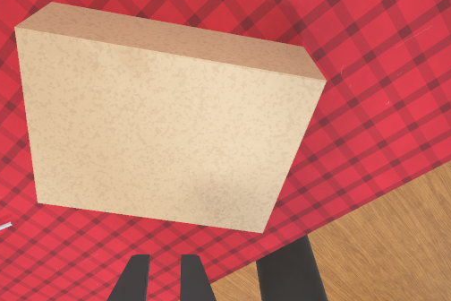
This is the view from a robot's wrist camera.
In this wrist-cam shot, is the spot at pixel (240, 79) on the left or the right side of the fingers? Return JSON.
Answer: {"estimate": "right"}
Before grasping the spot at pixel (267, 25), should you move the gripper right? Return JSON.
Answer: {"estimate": true}
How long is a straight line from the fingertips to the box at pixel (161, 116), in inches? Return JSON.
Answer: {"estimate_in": 3.3}
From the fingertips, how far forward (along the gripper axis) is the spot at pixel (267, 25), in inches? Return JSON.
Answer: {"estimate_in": 5.2}
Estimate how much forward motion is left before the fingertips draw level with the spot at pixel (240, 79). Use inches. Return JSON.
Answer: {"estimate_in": 3.1}
